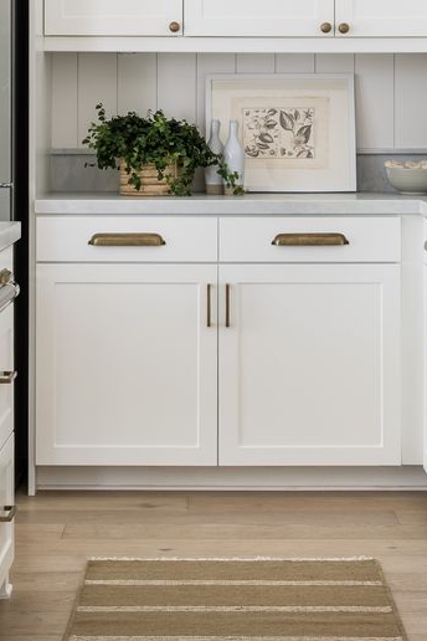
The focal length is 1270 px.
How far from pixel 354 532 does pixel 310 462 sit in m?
0.38

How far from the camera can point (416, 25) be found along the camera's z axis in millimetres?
3989

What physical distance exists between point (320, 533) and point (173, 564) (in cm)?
49

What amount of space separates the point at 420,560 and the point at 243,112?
1.74 metres

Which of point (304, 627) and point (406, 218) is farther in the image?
point (406, 218)

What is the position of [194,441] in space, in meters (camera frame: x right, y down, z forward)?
(-0.06, 0.37, 3.92)

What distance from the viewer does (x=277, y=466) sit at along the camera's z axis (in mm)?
3980

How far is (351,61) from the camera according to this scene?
4.38 metres

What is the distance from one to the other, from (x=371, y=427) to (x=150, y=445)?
2.23ft

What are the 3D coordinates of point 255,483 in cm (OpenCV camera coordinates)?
(13, 51, 403)

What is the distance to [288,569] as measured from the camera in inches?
129

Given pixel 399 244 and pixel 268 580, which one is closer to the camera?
pixel 268 580

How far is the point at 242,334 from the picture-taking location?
3.89 m

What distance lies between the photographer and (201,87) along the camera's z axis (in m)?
4.40

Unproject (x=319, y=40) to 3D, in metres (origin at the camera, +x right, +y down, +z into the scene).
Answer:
(0.34, -0.89, 4.01)

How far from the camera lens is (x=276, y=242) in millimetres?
3855

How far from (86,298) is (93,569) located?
0.93 meters

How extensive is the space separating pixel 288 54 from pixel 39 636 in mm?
2318

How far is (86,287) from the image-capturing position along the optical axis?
387cm

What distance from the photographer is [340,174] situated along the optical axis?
434 centimetres

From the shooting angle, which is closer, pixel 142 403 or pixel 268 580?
pixel 268 580
